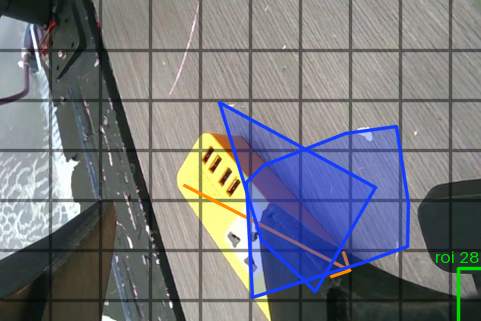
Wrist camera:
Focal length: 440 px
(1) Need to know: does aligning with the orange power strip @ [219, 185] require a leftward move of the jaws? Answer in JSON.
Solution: {"answer": false}
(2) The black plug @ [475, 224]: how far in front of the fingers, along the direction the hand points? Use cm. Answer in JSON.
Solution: {"answer_cm": 0.5}
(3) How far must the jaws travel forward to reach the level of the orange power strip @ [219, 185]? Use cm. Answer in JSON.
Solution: {"answer_cm": 8.4}
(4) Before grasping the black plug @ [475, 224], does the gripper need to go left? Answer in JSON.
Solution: {"answer": false}
